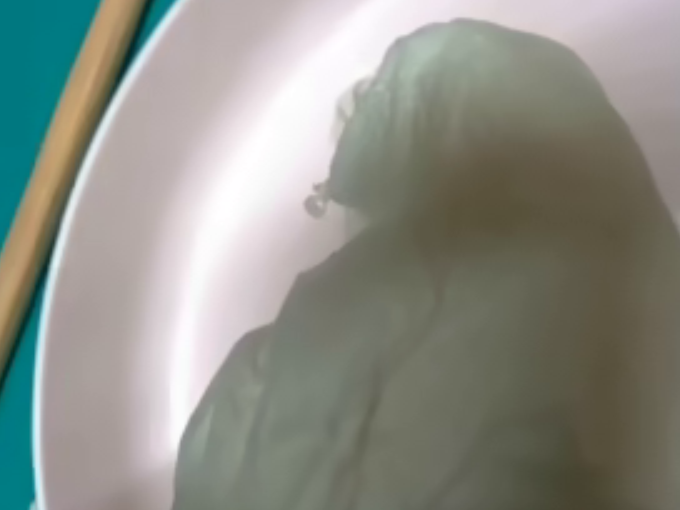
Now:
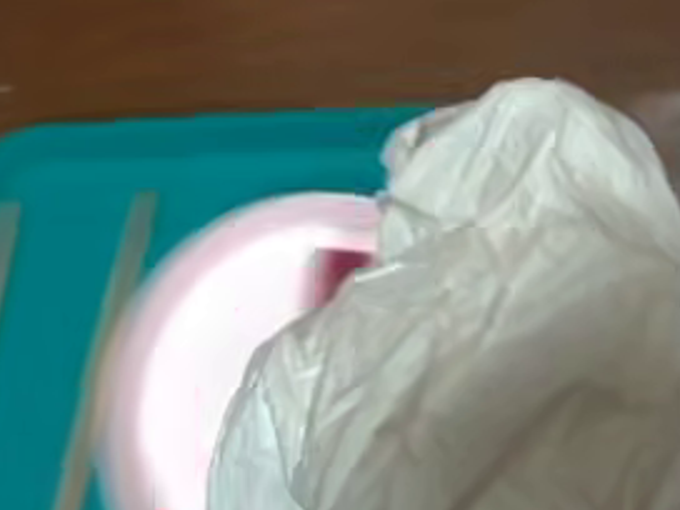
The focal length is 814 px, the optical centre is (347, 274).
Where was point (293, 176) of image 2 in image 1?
out of view
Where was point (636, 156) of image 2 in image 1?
moved
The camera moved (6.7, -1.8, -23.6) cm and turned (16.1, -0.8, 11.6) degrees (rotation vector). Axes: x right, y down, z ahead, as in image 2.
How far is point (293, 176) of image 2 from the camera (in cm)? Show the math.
Match in image 1: out of view, so can't triangulate
Depth: about 37.6 cm
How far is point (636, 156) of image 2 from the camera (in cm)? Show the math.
Match in image 1: it moved, so can't triangulate
Depth: about 10.4 cm
